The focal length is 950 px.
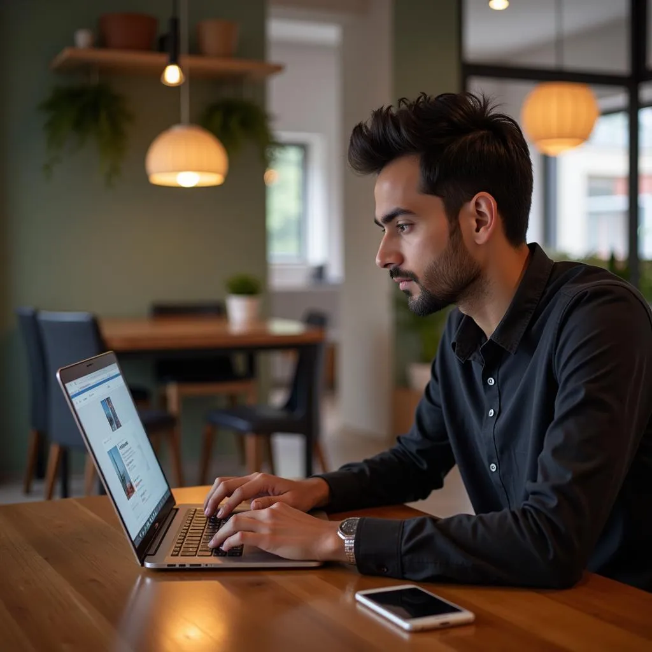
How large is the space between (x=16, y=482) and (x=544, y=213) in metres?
4.61

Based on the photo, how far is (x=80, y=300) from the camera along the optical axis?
16.2 ft

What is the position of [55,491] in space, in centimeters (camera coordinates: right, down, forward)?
(-126, 77, 445)

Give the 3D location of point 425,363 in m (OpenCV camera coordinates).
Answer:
(0.58, 0.22, 5.56)

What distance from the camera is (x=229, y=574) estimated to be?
1.16 meters

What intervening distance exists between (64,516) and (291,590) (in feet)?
1.66

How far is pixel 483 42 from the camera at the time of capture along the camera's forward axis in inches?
224

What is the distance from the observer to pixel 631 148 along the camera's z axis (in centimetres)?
620

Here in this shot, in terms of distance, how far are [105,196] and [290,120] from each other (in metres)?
4.27

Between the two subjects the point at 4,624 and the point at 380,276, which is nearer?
the point at 4,624

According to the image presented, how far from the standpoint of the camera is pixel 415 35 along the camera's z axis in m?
5.51

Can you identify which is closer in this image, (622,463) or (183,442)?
(622,463)

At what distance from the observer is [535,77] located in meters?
5.76

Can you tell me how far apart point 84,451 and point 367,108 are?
2735mm

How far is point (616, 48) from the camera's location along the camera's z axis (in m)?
5.99

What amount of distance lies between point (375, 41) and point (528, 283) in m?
4.48

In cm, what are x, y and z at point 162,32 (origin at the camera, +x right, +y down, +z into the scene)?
(-85, -152, 495)

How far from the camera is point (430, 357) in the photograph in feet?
18.1

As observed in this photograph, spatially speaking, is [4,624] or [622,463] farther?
[622,463]

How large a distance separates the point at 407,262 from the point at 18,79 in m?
3.91

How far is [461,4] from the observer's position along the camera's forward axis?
5.60 metres

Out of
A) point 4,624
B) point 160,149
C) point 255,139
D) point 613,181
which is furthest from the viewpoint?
point 613,181

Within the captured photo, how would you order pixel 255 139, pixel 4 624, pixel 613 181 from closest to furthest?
1. pixel 4 624
2. pixel 255 139
3. pixel 613 181
